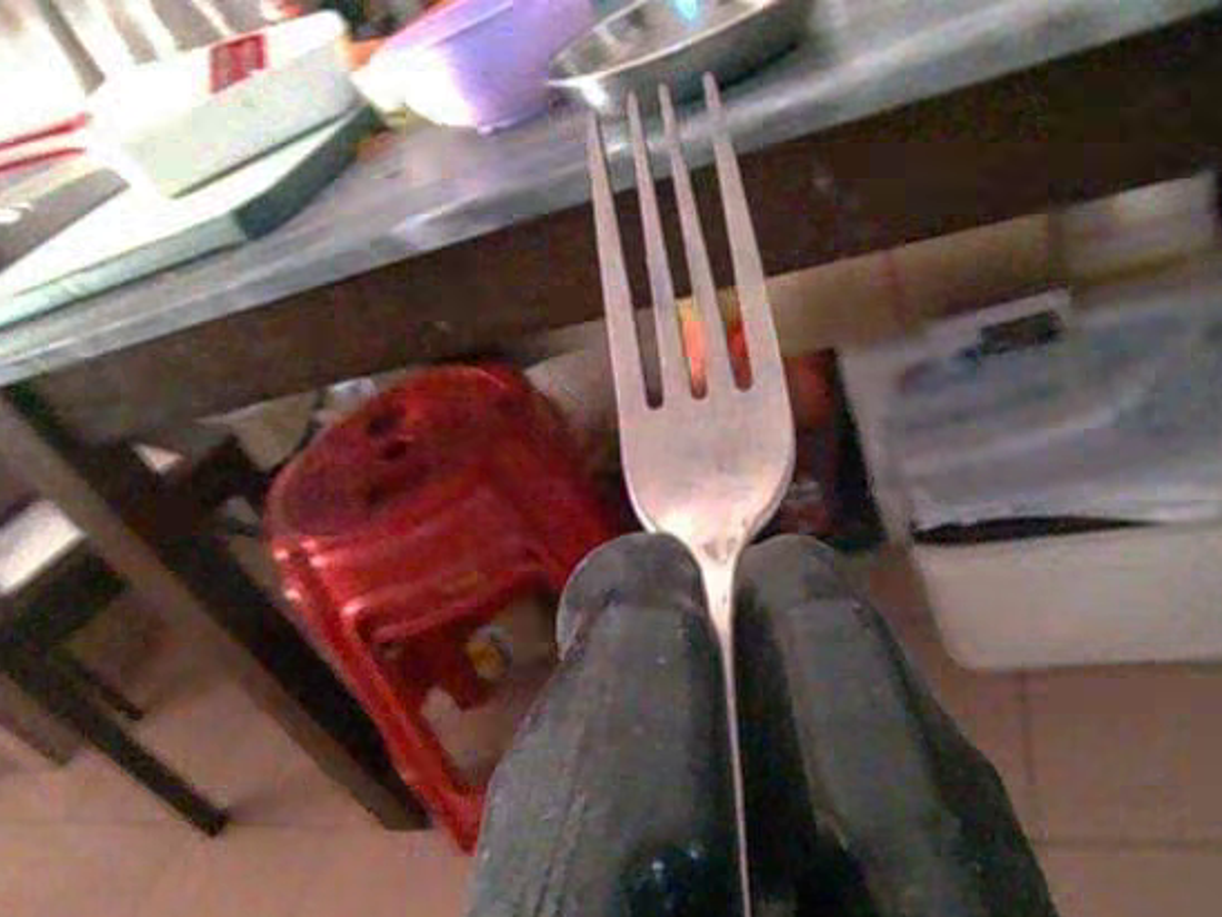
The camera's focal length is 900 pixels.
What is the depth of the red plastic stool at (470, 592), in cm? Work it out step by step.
True span ≈ 28.4 cm
Opposite edges: (342, 675), (601, 508)
Span in the image = √((601 - 342)² + (675 - 508)²) = 308 px
Distance = focal length · true span / span in the image = 900 · 28.4 / 308 = 83.0 cm
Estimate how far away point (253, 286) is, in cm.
50.4
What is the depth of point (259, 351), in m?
0.583
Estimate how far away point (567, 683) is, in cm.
7.1
